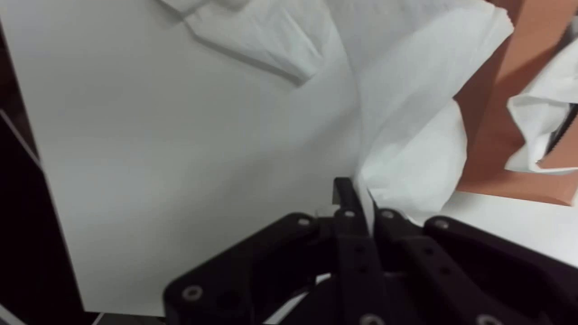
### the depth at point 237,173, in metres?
0.457

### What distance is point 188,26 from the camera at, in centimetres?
38.8

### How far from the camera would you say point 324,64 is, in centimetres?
39.5

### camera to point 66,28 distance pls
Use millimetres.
398

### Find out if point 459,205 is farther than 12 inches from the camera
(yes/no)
yes

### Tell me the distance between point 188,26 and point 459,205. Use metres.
0.424

